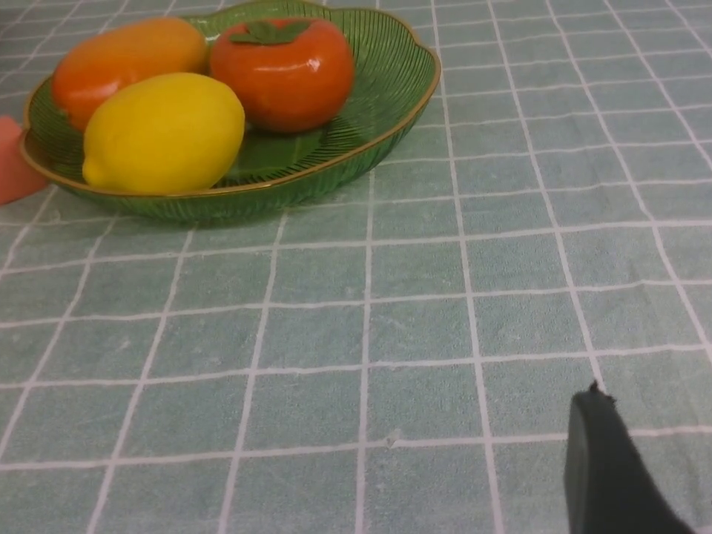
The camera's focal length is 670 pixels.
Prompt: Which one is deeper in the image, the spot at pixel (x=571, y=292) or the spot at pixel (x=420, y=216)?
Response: the spot at pixel (x=420, y=216)

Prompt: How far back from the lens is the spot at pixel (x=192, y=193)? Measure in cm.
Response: 33.4 centimetres

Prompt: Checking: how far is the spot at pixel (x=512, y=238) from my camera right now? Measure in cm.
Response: 33.7 centimetres

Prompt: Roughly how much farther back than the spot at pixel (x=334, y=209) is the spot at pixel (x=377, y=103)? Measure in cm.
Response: 7.5 centimetres

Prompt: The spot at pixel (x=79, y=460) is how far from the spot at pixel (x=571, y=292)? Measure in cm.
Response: 21.8 centimetres

